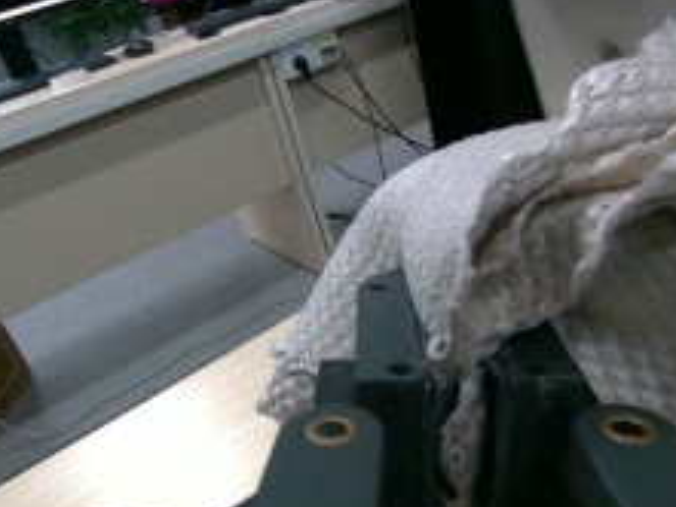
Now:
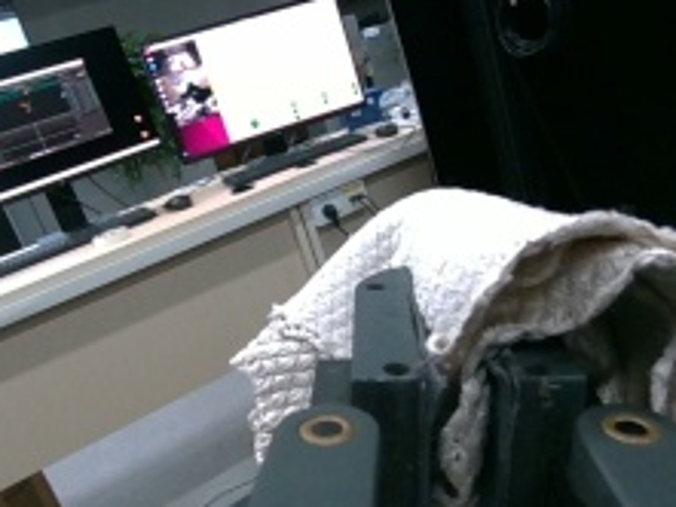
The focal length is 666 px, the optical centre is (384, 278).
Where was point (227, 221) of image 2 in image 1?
[194, 66]
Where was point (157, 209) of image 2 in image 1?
[117, 55]
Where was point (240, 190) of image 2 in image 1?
[205, 36]
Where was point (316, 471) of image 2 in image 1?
on the gripper
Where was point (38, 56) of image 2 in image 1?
out of view
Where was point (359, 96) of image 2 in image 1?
out of view
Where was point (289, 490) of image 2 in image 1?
on the gripper
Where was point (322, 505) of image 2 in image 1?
on the gripper
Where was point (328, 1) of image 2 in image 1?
out of view
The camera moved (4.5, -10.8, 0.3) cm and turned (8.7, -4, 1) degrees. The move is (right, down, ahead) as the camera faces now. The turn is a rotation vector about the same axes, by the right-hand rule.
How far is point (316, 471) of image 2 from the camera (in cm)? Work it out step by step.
Same point in image 1: it moves with the camera, so can't triangulate
Depth ≈ 6.4 cm
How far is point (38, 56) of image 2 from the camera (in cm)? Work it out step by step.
Same point in image 1: out of view, so can't triangulate
Depth ≈ 174.7 cm
